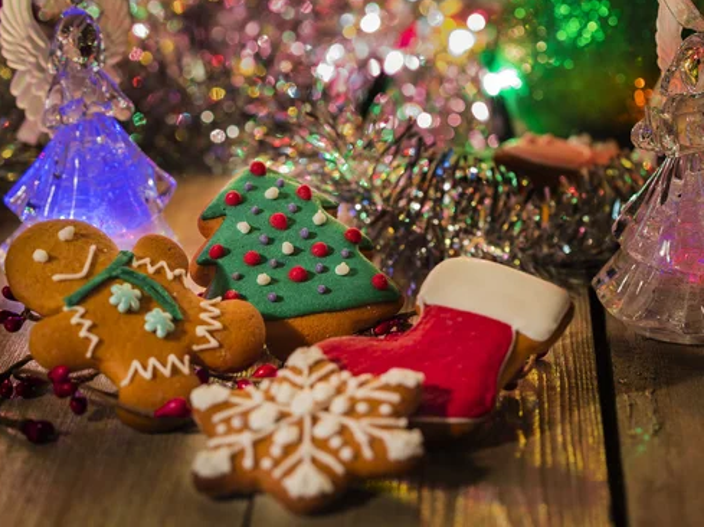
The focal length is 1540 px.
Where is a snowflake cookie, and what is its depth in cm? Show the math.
Position in the image: (307, 431)
Endpoints: (197, 454), (413, 411)
Apparent size = √((413 - 197)² + (454 - 411)²) = 220 px
True size ≈ 7.1 cm
Distance from the camera = focal length · true size / apparent size = 1540 · 7.1 / 220 = 49.7 cm
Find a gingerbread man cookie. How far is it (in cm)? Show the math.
Position in the image: (127, 316)
Endpoints: (9, 255), (242, 367)
Apparent size = √((242 - 9)² + (367 - 255)²) = 259 px
True size ≈ 9.1 cm
Distance from the camera = focal length · true size / apparent size = 1540 · 9.1 / 259 = 54.1 cm
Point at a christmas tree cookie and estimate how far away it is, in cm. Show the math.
Position in the image: (290, 261)
Endpoints: (210, 203), (375, 323)
Apparent size = √((375 - 210)² + (323 - 203)²) = 204 px
True size ≈ 7.7 cm
Distance from the camera = focal length · true size / apparent size = 1540 · 7.7 / 204 = 58.1 cm
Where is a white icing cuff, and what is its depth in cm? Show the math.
Position in the image: (497, 295)
Endpoints: (428, 277), (565, 313)
Apparent size = √((565 - 428)² + (313 - 277)²) = 142 px
True size ≈ 5.0 cm
Distance from the camera = focal length · true size / apparent size = 1540 · 5.0 / 142 = 54.2 cm
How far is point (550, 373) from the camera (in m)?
0.571
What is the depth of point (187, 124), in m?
0.751
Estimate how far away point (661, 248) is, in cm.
57.7
